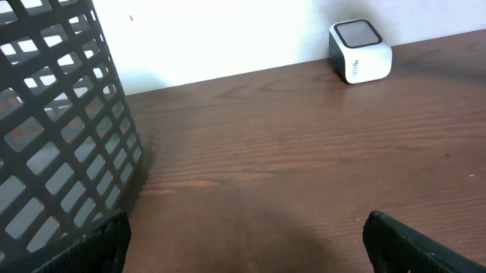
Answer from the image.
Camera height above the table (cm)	24
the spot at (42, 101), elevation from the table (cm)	17
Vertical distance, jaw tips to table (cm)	16
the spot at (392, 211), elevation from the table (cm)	0
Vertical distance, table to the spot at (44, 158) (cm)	14
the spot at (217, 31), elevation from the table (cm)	11
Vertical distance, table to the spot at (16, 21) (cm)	22
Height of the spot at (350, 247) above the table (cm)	0
